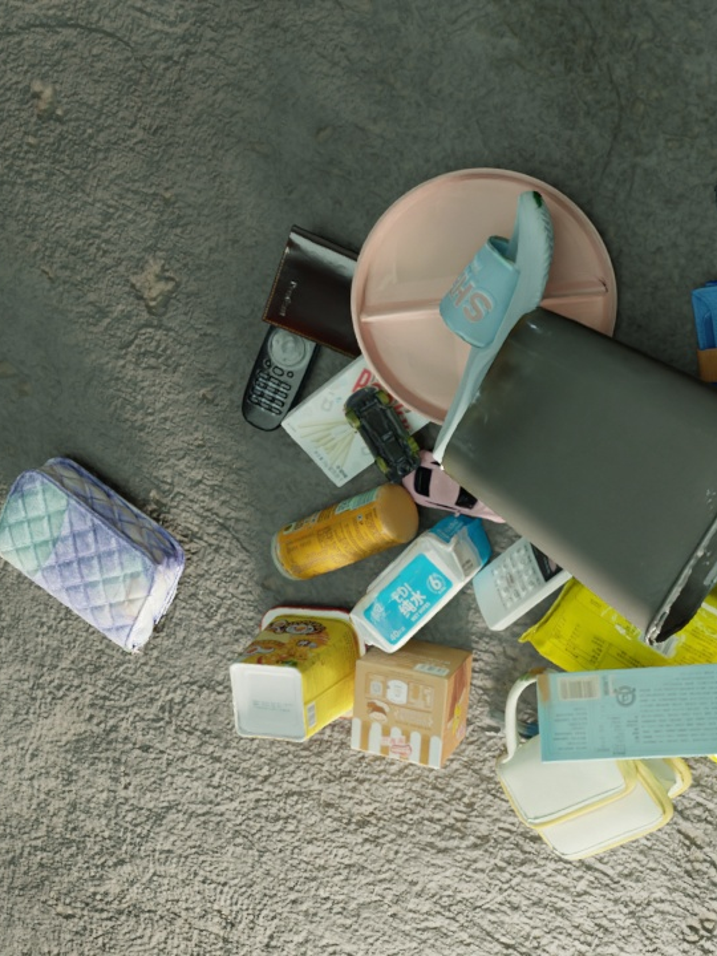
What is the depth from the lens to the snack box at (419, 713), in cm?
117.6
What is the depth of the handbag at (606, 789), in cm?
111.2
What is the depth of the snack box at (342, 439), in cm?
113.7
